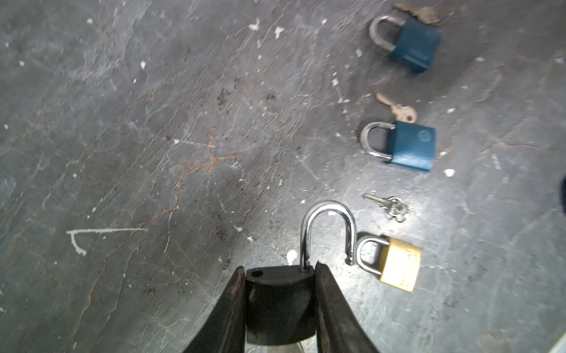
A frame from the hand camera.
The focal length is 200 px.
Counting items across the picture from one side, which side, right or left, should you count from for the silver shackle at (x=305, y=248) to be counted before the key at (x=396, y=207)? Left.
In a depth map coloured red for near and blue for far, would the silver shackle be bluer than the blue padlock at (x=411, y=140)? No.
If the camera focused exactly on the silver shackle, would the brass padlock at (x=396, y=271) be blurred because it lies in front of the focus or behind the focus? Behind the focus.
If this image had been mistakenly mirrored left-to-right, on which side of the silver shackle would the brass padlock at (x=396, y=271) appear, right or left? Left.
